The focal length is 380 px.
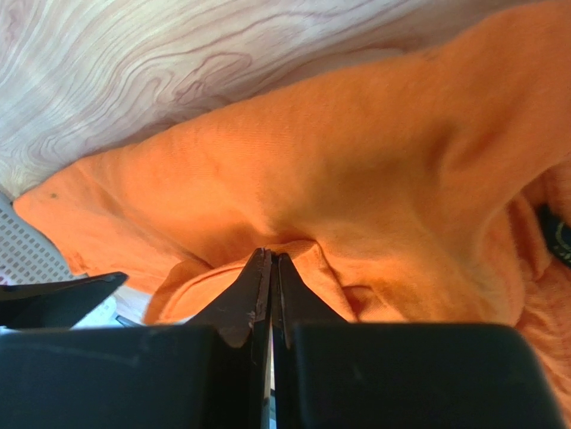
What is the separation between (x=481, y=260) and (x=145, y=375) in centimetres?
9.7

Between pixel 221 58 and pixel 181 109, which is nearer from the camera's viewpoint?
pixel 221 58

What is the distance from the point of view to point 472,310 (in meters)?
0.12

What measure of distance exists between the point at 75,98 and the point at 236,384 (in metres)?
0.22

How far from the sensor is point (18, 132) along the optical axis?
1.052ft

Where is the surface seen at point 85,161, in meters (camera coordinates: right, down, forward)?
(-0.138, -0.037, 0.259)

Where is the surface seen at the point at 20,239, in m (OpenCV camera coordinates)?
(-0.402, 0.038, 0.566)

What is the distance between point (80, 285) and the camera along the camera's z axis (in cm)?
29.2

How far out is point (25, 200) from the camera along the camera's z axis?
437mm

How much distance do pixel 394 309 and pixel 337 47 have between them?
93 mm

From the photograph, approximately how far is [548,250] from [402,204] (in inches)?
1.67

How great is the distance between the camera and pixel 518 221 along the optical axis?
0.348 ft

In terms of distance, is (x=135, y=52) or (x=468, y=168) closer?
(x=468, y=168)

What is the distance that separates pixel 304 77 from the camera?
121mm

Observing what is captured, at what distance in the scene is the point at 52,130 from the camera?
0.27m

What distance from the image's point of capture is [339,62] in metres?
0.11

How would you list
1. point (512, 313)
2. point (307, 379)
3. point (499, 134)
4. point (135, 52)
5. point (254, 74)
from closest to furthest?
point (307, 379) < point (499, 134) < point (512, 313) < point (254, 74) < point (135, 52)
